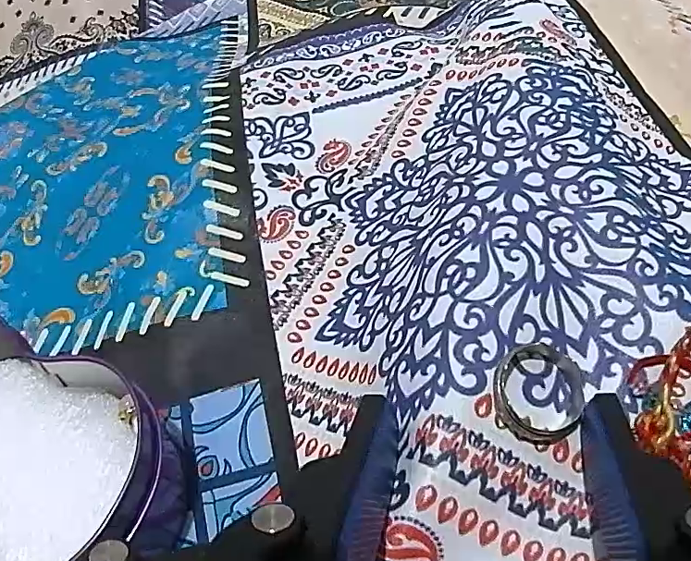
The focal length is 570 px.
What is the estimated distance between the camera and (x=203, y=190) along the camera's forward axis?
0.718ft

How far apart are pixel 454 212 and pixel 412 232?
20 mm

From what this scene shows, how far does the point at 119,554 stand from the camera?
7.7cm

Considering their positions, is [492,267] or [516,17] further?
[516,17]

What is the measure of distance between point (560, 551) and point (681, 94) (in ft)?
0.623

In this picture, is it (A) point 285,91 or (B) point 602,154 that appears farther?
(A) point 285,91

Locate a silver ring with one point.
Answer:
[536, 403]

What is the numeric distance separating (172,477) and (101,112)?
21.0 centimetres

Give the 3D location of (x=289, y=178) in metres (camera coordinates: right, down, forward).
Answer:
(-0.023, -0.040, 0.225)

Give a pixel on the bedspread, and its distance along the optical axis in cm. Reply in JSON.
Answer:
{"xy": [536, 153], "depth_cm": 15.7}

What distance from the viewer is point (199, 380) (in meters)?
0.179

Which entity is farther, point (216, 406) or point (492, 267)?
point (216, 406)

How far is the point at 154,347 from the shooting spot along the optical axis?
0.188m

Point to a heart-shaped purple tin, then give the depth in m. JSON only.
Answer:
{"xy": [157, 440], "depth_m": 0.140}

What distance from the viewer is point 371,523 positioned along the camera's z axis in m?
0.096

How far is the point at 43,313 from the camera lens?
0.201 m

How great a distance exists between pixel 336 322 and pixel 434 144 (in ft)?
0.232

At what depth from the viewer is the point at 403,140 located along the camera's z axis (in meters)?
0.208

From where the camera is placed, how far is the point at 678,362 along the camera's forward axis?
11.7 cm

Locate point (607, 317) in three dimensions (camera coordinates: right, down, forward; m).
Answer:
(0.063, 0.009, 0.127)
